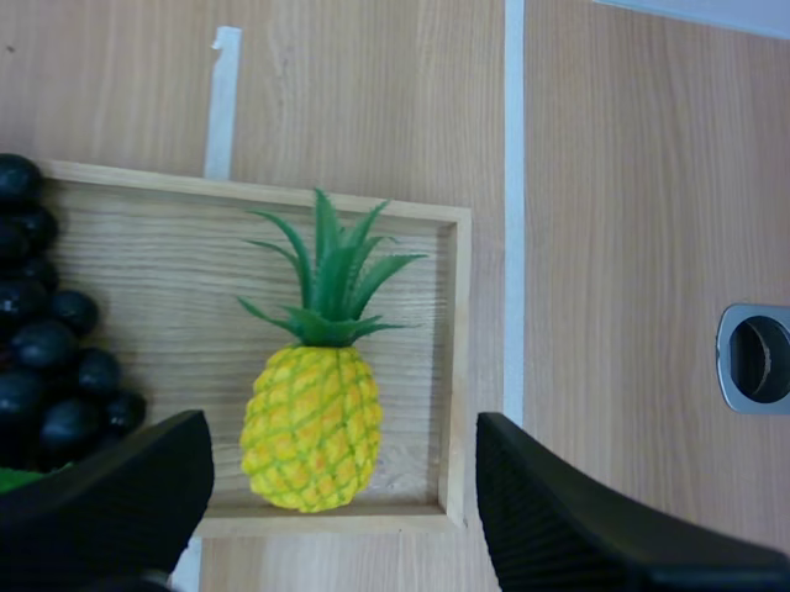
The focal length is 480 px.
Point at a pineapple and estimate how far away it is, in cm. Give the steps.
Location: (311, 434)
Opposite edges: (286, 507), (339, 224)
Apparent size = √((339 − 286)² + (507 − 224)²) = 288 px
Actual size ≈ 11.3 cm
Depth = focal length × actual size / apparent size = 480 × 11.3 / 288 = 18.8 cm
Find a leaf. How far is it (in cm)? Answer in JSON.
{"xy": [385, 268], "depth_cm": 20.2}
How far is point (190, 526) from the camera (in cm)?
10.3
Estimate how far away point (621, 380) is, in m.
0.282
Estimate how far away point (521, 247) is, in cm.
27.8
